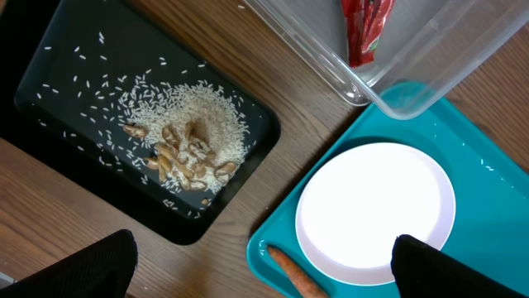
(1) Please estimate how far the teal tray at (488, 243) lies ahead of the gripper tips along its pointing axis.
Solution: about 187 millimetres
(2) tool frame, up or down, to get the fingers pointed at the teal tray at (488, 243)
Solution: down
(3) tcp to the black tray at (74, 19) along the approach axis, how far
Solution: about 233 millimetres
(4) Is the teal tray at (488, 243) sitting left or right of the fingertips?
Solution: right
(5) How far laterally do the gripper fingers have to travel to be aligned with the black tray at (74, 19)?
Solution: left: 195 millimetres
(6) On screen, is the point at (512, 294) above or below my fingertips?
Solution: below
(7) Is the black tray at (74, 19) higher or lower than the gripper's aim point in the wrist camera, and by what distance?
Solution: up: 72 millimetres
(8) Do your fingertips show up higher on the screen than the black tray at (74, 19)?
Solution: no
